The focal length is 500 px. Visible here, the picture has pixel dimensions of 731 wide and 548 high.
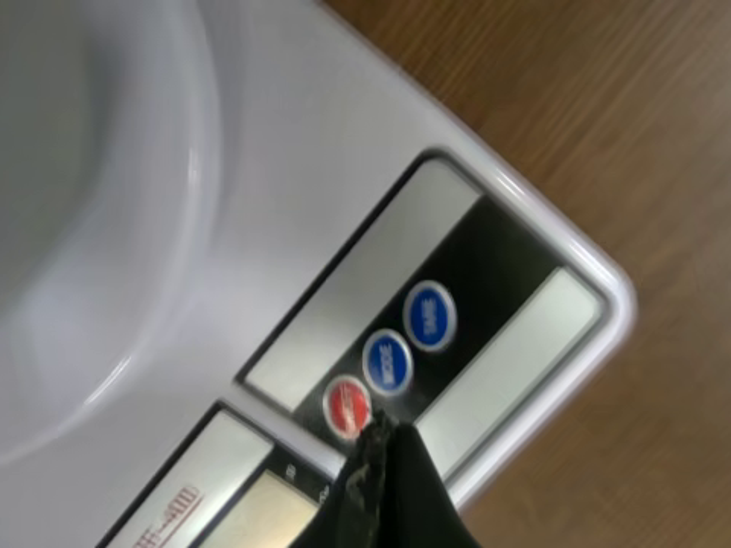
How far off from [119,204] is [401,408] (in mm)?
72

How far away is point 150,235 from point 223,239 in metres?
0.015

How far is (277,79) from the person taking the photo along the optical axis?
10.2 cm

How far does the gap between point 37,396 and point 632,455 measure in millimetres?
141

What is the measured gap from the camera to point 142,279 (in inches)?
3.98

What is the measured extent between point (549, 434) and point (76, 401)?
0.367 feet

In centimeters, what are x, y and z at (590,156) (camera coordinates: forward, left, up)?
(11.8, -5.5, 2.9)

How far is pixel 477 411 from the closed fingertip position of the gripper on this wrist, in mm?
27

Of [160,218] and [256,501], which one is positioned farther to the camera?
[256,501]

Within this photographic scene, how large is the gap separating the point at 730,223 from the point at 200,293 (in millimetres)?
127

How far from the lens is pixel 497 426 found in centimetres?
11.4

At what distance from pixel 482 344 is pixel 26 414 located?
0.315 feet

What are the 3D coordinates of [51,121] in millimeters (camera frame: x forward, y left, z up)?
(90, 55, 27)

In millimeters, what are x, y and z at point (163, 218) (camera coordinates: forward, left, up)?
(98, 39, 11)

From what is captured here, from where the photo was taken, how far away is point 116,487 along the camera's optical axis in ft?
0.396

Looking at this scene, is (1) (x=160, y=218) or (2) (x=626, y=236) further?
(2) (x=626, y=236)

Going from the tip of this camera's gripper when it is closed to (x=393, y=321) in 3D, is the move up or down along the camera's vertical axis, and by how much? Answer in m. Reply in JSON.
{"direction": "up", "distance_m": 0.023}

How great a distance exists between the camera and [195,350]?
113 millimetres

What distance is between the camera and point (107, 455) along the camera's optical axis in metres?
0.119

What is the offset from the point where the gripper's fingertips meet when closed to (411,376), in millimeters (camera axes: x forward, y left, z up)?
(17, -5, 10)

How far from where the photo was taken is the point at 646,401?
0.405 feet

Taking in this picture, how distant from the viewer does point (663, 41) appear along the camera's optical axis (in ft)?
0.367

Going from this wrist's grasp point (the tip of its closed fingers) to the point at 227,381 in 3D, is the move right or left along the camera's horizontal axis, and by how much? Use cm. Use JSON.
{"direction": "left", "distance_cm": 3.7}

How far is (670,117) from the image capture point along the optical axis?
11.4cm

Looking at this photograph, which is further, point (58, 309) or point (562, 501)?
point (562, 501)
